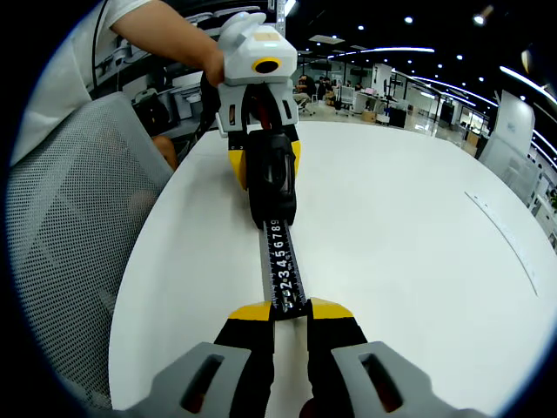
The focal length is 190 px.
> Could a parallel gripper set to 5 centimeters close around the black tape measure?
yes
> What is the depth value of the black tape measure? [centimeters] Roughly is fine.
12
